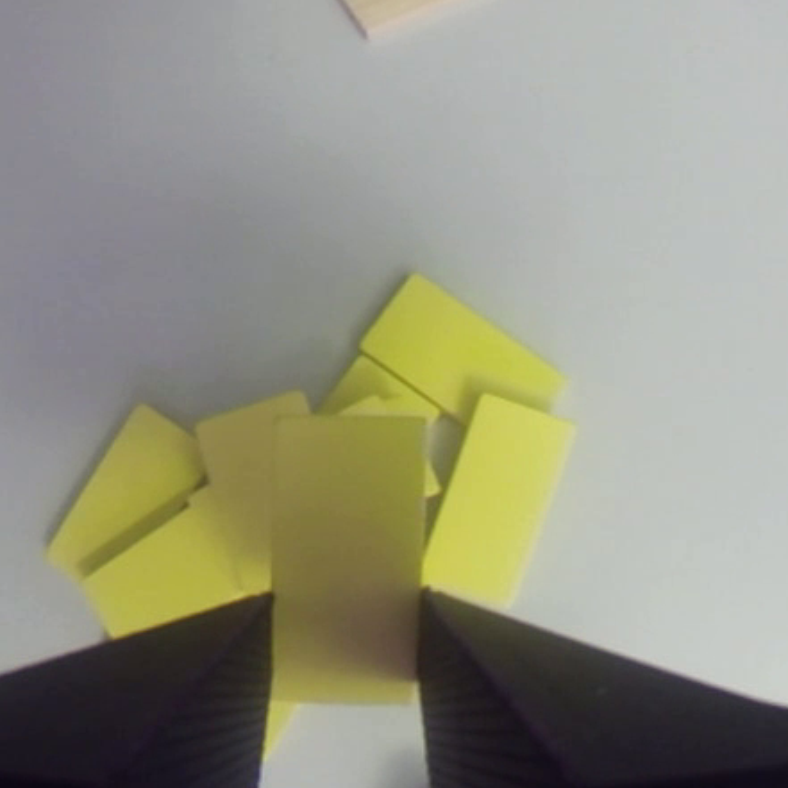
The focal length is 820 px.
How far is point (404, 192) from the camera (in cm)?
18.7
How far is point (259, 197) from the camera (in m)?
0.188
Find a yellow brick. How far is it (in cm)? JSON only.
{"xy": [347, 549], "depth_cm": 13.3}
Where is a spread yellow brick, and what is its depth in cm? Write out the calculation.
Pixel: (494, 494)
Edge pixels: (446, 486), (543, 518)
Apparent size = sqrt((543 - 446)^2 + (518 - 486)^2) = 102 px
Actual size ≈ 2.2 cm
Distance = focal length * actual size / apparent size = 820 * 2.2 / 102 = 17.7 cm
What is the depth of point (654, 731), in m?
0.061
